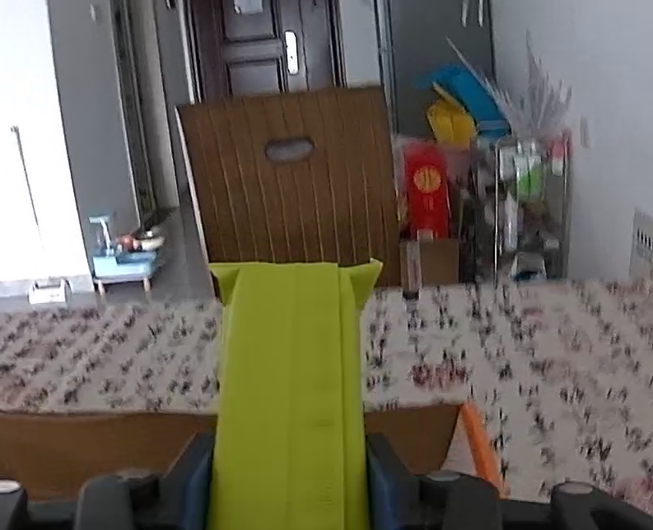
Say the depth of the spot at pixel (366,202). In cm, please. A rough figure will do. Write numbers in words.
one hundred sixteen centimetres

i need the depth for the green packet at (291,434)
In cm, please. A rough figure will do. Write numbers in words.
thirteen centimetres

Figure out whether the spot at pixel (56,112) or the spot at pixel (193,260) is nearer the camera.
the spot at pixel (56,112)

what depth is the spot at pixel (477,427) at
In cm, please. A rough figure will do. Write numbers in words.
twenty-eight centimetres

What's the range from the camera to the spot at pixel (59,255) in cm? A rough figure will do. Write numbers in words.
two hundred seventy-five centimetres

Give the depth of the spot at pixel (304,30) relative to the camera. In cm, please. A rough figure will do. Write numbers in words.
four hundred fifty centimetres

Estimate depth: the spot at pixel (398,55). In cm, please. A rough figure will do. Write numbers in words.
two hundred eighty-seven centimetres

